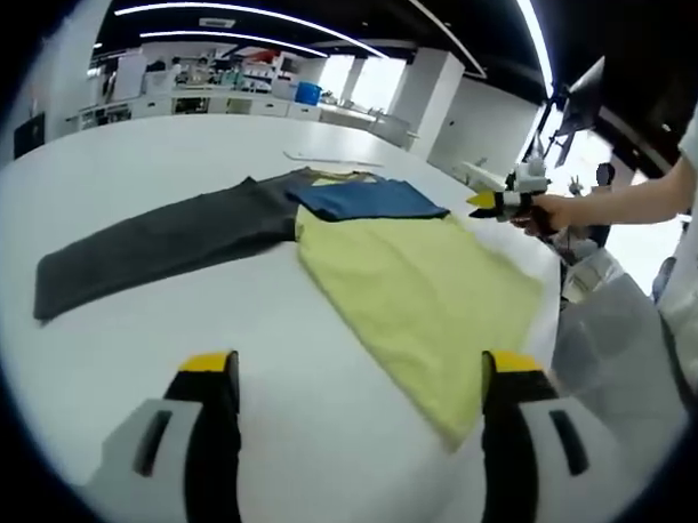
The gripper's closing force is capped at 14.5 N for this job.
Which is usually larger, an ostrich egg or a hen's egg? An ostrich egg
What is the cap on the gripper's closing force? 14.5 N
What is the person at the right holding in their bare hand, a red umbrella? It isn't a red umbrella; the person is holding a gripper device with a yellow tip.
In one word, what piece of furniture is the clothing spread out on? Table
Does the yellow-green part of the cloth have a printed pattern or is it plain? Plain, with no print
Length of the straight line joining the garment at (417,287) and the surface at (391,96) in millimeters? 5912 mm
